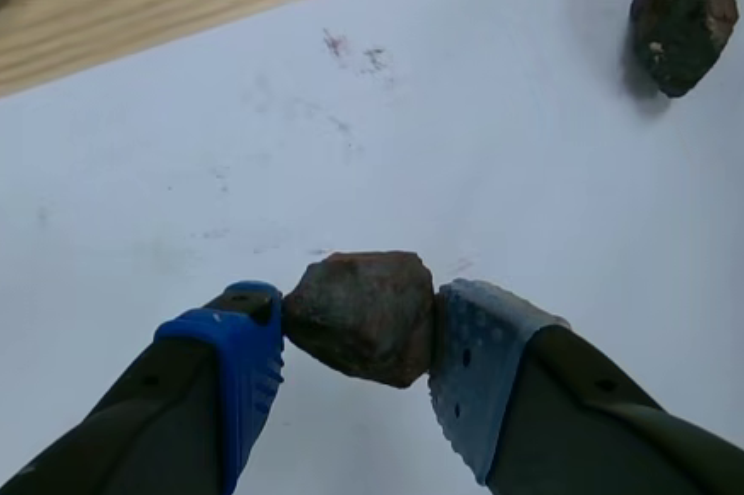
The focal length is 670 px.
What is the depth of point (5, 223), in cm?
16.5
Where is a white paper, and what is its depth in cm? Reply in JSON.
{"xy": [443, 108], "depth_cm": 16.6}
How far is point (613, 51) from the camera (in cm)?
16.5
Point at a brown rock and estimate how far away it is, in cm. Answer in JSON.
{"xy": [360, 307], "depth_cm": 13.0}
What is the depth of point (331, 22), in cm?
16.0
